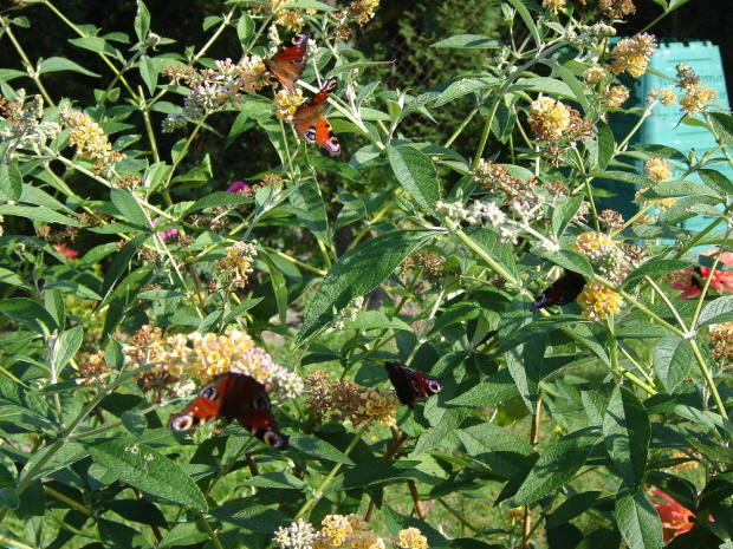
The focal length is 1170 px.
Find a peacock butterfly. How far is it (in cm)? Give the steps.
Position in the image: (233, 407)
Edges: (172, 414), (273, 416)
Size in the image = √((273 - 172)² + (416 - 414)²) = 101 px
True size ≈ 5.0 cm
Depth = focal length · true size / size in the image = 1170 · 5.0 / 101 = 57.9 cm
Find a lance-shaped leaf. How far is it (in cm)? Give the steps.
Position in the image: (359, 274)
Edges: (298, 335), (425, 230)
Size in the image = √((425 - 298)² + (335 - 230)²) = 165 px
True size ≈ 9.1 cm
Depth = focal length · true size / size in the image = 1170 · 9.1 / 165 = 64.5 cm
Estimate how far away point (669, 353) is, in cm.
64.3
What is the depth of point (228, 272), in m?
0.748
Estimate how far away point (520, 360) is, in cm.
67.3
